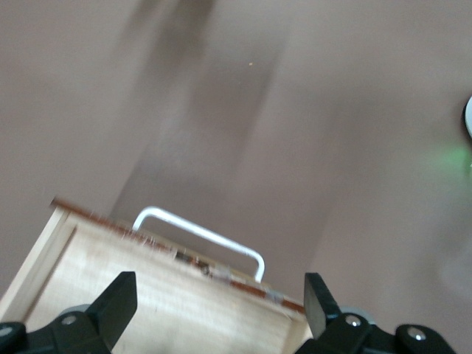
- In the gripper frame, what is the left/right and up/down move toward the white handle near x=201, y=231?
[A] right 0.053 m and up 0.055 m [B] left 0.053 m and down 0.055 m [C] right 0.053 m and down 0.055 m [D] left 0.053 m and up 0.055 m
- B
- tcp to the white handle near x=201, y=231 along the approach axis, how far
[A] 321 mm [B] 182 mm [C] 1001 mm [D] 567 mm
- A
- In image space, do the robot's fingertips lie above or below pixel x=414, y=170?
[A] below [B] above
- A
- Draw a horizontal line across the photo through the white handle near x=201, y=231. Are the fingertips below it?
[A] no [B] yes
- B
